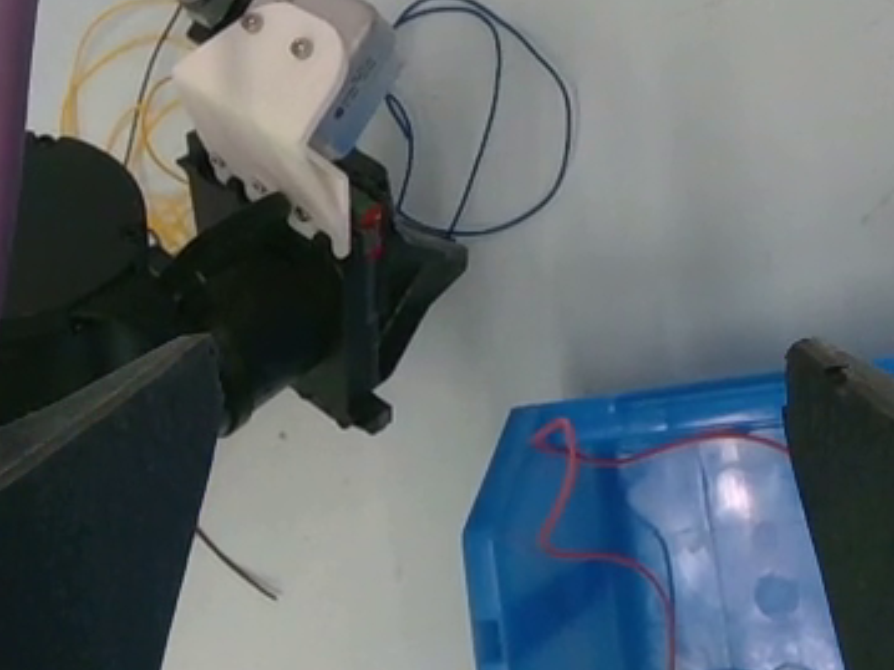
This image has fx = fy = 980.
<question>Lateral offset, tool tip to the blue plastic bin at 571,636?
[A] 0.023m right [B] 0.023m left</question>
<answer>[A]</answer>
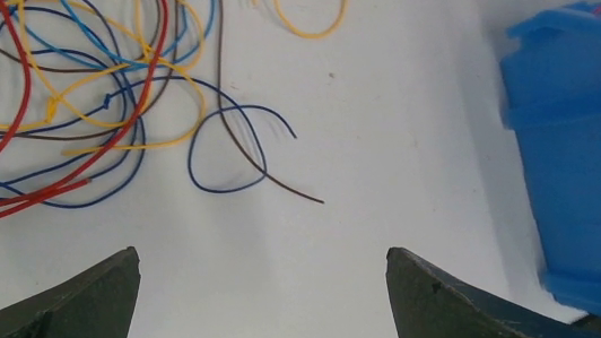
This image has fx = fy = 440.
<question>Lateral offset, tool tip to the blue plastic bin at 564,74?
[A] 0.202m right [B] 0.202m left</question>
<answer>[A]</answer>
